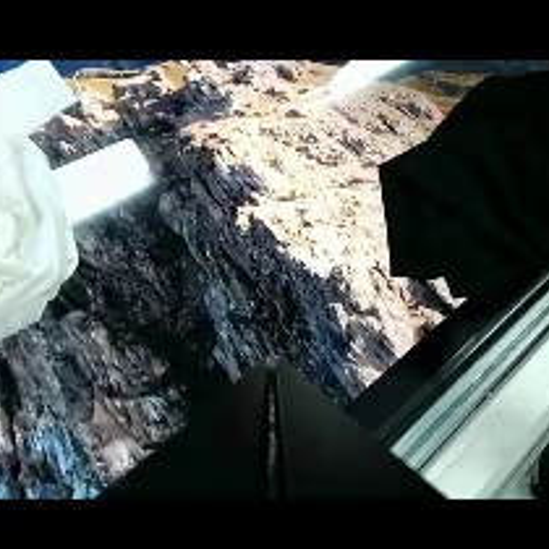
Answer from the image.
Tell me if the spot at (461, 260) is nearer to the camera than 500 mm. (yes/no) No
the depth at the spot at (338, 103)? 786 mm
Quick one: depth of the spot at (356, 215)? 741 mm
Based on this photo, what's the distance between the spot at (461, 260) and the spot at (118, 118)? 444 mm
